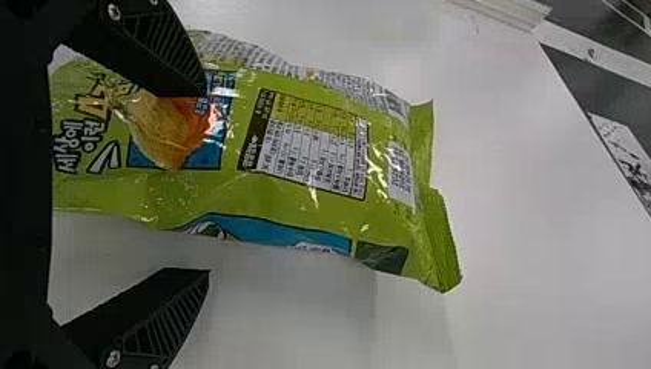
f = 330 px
**Question:** What's the z-distance of point (76,257) from the camera? Give it in cm. Tell me briefly.
**Answer:** Depth: 16.4 centimetres.

**Question:** I want the one farther from the camera, point (532,180) or point (395,282). Tell me briefly.
**Answer:** point (532,180)

**Question:** Which is nearer in depth, point (624,275) or point (264,283)? Answer in a sentence.
**Answer:** Pretty sure it's point (264,283).

